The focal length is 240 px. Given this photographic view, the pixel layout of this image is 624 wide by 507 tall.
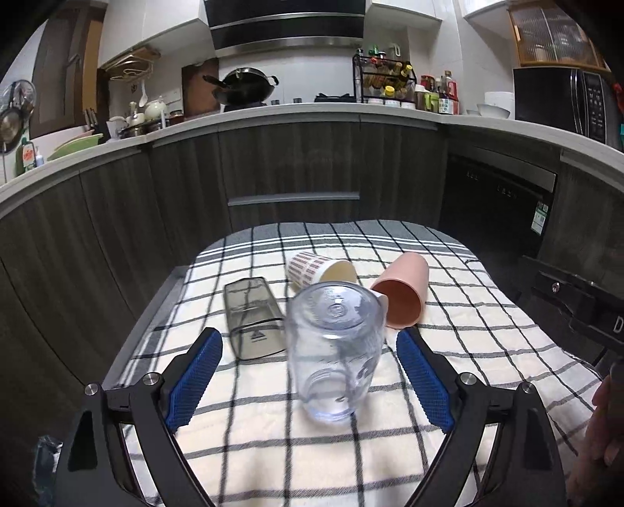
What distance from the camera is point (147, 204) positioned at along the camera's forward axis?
908 millimetres

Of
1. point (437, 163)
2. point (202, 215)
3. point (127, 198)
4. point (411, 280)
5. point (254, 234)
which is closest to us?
point (411, 280)

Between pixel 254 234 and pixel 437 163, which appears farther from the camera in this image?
pixel 437 163

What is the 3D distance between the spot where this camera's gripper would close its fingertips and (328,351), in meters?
0.019

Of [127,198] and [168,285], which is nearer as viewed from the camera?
[127,198]

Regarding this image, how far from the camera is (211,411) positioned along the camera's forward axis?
196 millimetres

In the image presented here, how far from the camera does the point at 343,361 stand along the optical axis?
13.6cm

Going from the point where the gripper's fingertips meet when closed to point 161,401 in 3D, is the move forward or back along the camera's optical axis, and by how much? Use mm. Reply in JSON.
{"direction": "back", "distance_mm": 73}

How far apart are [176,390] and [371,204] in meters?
1.064

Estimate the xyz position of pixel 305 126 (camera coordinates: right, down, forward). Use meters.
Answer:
(-0.017, -0.552, 0.847)

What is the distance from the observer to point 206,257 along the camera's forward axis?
46.8 centimetres

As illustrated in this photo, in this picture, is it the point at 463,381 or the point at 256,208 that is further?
the point at 256,208

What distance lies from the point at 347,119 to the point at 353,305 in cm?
91.7

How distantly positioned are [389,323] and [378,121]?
87.0cm

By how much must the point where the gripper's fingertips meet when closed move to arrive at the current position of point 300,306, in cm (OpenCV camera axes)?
(-0.6, -0.8, 2.3)

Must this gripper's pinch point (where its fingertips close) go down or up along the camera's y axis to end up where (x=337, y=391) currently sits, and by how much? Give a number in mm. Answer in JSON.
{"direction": "down", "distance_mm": 56}

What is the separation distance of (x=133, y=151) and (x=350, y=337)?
3.716ft

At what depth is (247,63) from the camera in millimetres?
1066

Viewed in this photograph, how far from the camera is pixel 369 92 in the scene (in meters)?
1.131

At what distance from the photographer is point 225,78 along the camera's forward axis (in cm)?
83.0

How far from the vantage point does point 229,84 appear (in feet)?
2.730

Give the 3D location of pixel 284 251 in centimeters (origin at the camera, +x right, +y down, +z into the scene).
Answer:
(-5.0, -2.6, 47.4)

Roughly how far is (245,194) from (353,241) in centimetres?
67.9

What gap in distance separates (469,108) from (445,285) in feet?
3.453

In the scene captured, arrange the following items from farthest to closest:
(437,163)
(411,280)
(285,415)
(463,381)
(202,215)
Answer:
(202,215)
(437,163)
(411,280)
(285,415)
(463,381)

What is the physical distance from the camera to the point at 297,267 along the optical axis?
0.341m

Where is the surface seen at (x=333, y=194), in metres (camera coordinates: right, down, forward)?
(0.100, -0.306, 1.006)
